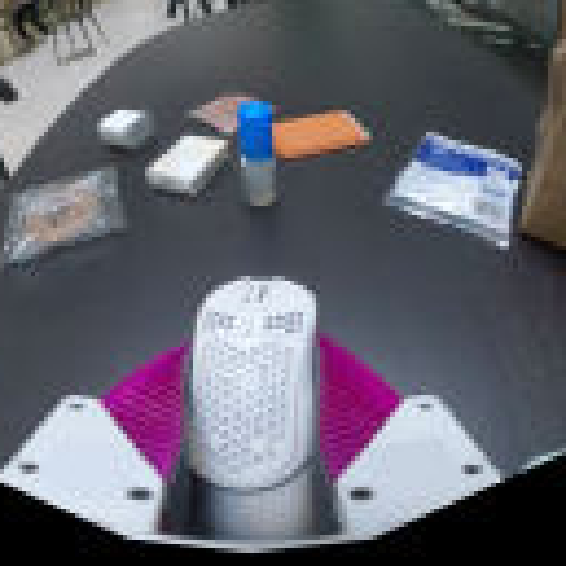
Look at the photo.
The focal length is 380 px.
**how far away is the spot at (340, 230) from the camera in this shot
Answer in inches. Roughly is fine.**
Roughly 11 inches

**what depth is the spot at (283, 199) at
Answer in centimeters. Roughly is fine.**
Roughly 30 centimeters

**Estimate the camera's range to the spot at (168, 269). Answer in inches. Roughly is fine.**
Roughly 10 inches

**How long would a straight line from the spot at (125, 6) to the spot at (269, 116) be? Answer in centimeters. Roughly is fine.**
Roughly 679 centimeters

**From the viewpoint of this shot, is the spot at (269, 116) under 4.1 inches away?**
Nope

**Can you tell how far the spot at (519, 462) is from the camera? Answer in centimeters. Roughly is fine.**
Roughly 16 centimeters

